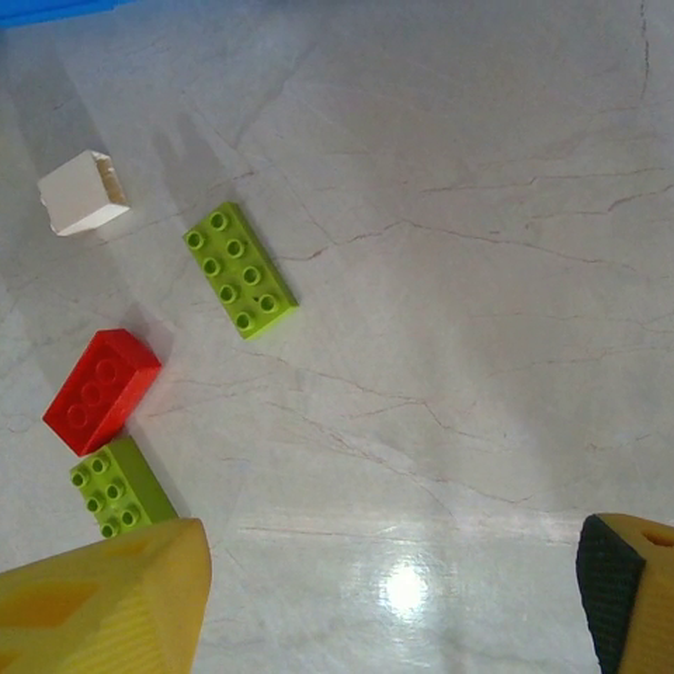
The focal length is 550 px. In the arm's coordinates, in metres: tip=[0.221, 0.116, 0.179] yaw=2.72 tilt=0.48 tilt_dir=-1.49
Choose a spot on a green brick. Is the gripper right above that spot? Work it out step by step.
Green brick: pixel (243, 277)
Where the gripper would land: (481, 398)
Offset right in the image ≈ -0.112 m
Offset up in the image ≈ 0.059 m
Image right, in the arm's axes = (cos(yaw), sin(yaw)) = (cos(2.72), sin(2.72)) = (-0.912, 0.409)
Image up, in the arm's axes = (-sin(yaw), cos(yaw)) = (-0.409, -0.912)
Move = offset right × image right + offset up × image up = -0.112 × (-0.912, 0.409) + 0.059 × (-0.409, -0.912) = (0.078, -0.100) m
Goal = tip + move = (0.221, 0.116) + (0.078, -0.100) = (0.299, 0.016) m
Length of the move = √(0.078² + (-0.100)²) = 0.127 m
Lined up (within 0.02 m)? 0.127 ≥ 0.02, so no
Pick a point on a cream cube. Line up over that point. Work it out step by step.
Cream cube: pixel (80, 193)
Where the gripper would land: (481, 398)
Offset right in the image ≈ -0.205 m
Offset up in the image ≈ 0.107 m
Image right, in the arm's axes = (cos(yaw), sin(yaw)) = (cos(2.72), sin(2.72)) = (-0.912, 0.409)
Image up, in the arm's axes = (-sin(yaw), cos(yaw)) = (-0.409, -0.912)
Move = offset right × image right + offset up × image up = -0.205 × (-0.912, 0.409) + 0.107 × (-0.409, -0.912) = (0.143, -0.181) m
Goal = tip + move = (0.221, 0.116) + (0.143, -0.181) = (0.364, -0.065) m
Length of the move = √(0.143² + (-0.181)²) = 0.231 m
Lined up already (within 0.02 m)? 0.231 ≥ 0.02, so no
